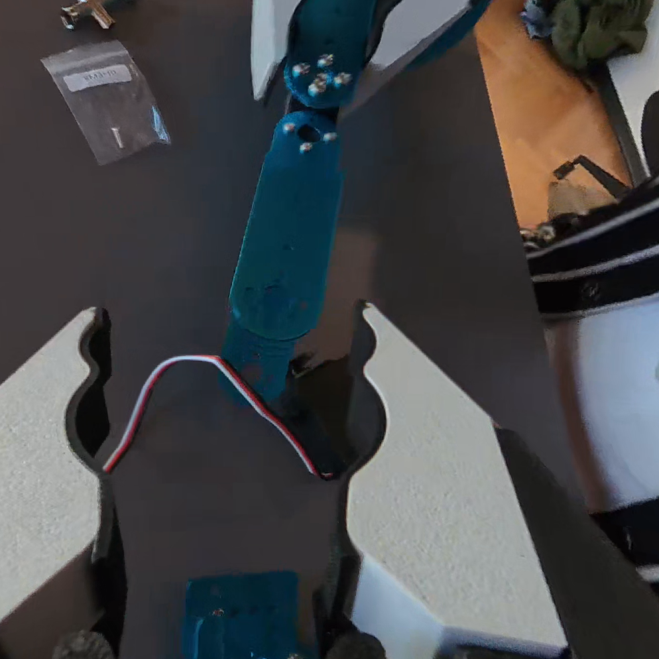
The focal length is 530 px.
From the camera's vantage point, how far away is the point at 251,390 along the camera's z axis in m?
0.18

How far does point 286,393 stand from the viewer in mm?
211

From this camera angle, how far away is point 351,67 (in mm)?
197

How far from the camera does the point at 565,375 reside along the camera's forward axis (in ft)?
1.06

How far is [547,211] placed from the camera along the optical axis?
7.343 feet

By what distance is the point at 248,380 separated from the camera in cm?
18.0

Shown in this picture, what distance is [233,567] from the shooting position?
7.28 inches

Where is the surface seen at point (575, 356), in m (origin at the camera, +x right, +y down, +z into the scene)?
(0.129, 0.017, 0.323)

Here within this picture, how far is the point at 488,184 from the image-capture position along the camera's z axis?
13.73 inches

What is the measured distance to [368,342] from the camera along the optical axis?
0.12 metres
